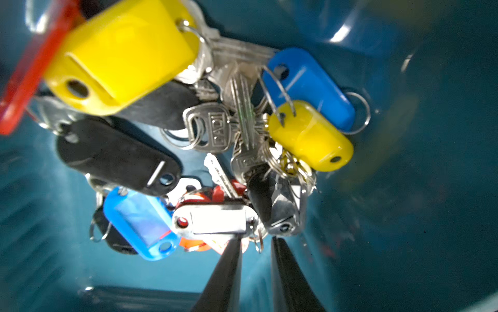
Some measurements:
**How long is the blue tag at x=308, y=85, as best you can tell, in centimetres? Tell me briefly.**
around 4.5 centimeters

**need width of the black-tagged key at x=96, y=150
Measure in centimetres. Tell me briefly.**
Looks like 2.1 centimeters.

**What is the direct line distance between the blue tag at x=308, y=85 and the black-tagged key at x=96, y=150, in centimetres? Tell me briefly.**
Around 9.1 centimeters, point to point.

